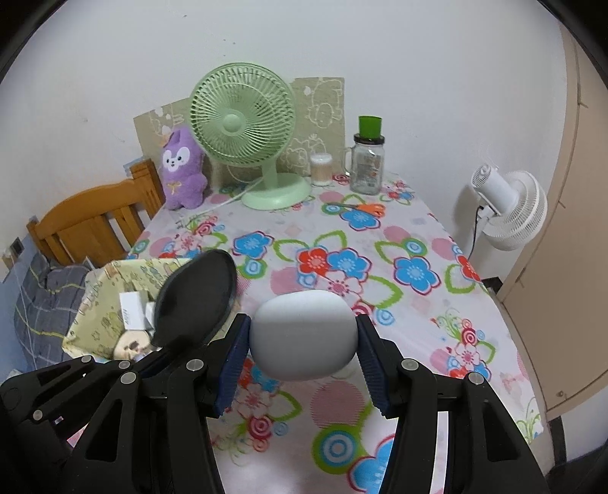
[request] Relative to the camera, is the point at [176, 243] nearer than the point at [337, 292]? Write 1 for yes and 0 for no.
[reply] 0
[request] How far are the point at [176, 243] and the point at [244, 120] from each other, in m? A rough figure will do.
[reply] 0.29 m
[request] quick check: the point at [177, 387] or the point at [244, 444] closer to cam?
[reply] The point at [177, 387]
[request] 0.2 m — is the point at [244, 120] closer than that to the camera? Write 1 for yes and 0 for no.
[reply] 0
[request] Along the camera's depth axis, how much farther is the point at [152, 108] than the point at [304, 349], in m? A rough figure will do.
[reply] 0.35 m
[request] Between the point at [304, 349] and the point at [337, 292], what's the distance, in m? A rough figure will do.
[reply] 0.24 m
